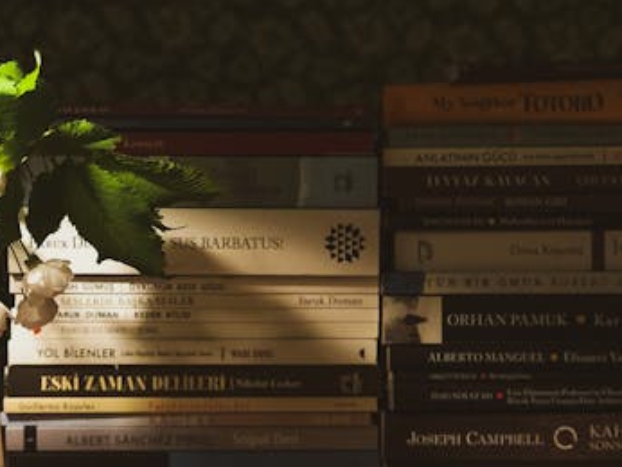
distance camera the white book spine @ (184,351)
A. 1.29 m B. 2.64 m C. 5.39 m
A. 1.29 m
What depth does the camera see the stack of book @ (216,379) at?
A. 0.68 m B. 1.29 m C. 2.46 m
B. 1.29 m
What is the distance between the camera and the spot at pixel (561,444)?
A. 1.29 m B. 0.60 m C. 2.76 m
A. 1.29 m
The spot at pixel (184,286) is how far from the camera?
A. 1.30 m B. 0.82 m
A. 1.30 m
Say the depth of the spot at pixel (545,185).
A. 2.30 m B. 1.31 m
B. 1.31 m
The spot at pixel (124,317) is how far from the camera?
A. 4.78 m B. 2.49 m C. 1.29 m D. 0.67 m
C. 1.29 m
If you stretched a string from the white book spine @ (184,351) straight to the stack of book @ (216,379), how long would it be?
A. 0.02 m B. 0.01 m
A. 0.02 m
